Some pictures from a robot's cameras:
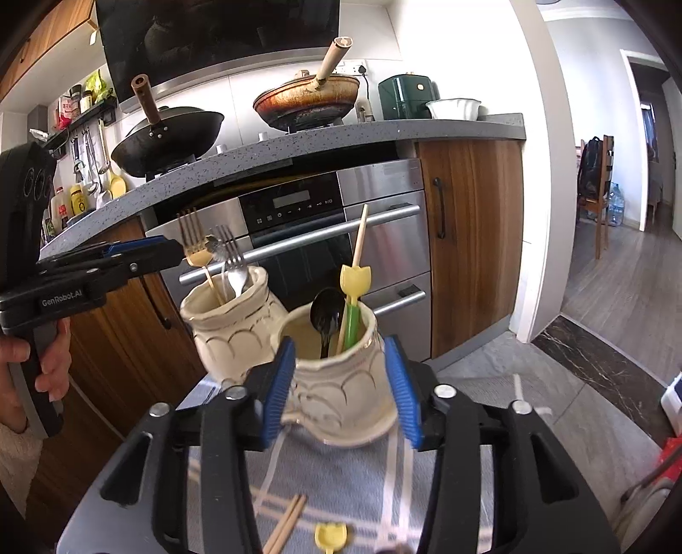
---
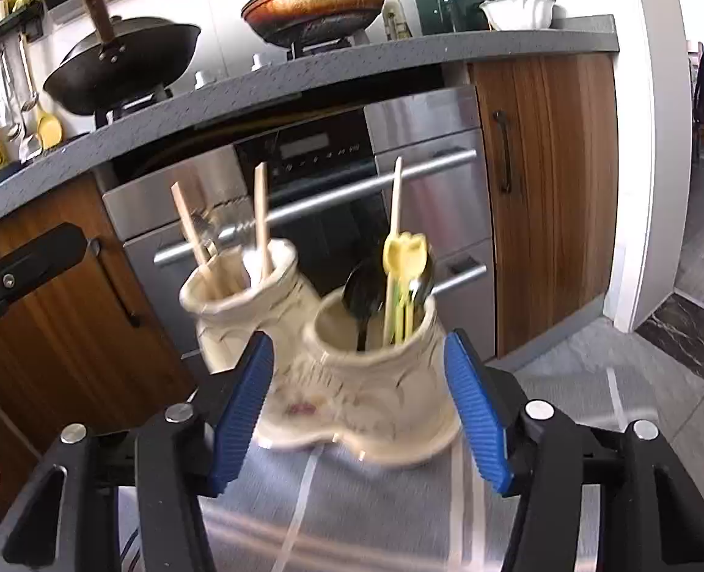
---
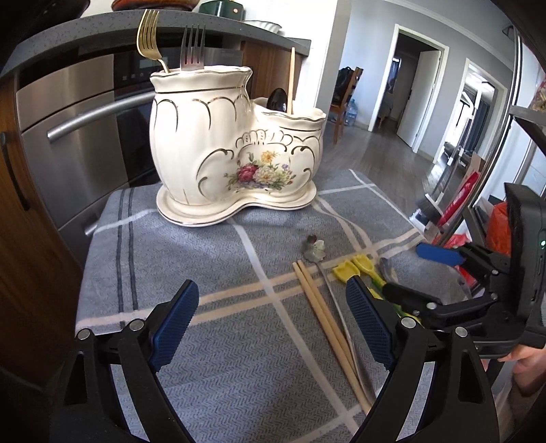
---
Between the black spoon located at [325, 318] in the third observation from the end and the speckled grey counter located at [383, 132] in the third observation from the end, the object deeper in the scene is the speckled grey counter.
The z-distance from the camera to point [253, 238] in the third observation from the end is 47.5 centimeters.
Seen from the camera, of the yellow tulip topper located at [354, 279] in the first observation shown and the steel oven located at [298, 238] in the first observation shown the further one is the steel oven.
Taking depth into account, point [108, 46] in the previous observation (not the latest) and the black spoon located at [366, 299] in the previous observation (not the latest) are 59.6 centimeters apart.
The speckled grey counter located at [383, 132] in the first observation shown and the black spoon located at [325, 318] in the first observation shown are 40.7 centimeters apart.
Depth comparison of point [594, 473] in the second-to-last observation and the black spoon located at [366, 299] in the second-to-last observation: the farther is the black spoon located at [366, 299] in the second-to-last observation.
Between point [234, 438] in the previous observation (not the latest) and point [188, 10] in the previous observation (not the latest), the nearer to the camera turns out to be point [234, 438] in the previous observation (not the latest).
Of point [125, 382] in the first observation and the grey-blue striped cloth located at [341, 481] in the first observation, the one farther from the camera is point [125, 382] in the first observation.
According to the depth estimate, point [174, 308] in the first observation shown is 46.4 centimeters from the camera.
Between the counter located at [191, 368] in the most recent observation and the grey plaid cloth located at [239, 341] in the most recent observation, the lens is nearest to the counter.
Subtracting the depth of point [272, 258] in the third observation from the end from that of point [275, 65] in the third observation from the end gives 27.1 centimeters.
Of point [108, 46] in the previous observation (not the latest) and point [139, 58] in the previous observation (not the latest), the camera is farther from point [139, 58] in the previous observation (not the latest).
